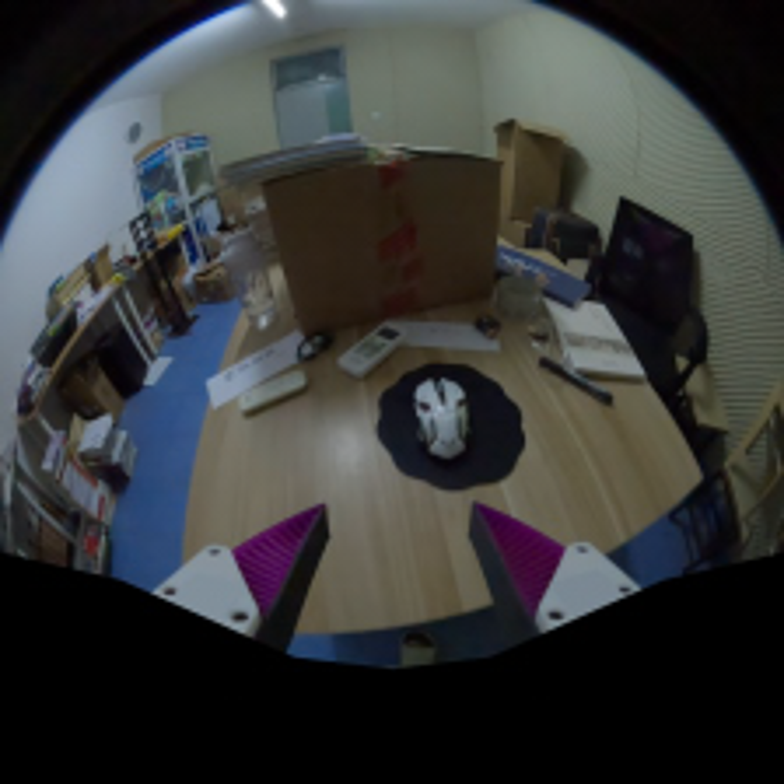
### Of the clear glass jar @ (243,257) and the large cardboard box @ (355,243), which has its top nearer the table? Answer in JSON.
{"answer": "clear glass jar"}

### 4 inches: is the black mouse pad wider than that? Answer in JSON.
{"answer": true}

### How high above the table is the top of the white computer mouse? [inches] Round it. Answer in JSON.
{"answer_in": 2}

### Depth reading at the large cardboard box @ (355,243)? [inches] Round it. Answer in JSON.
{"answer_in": 18}

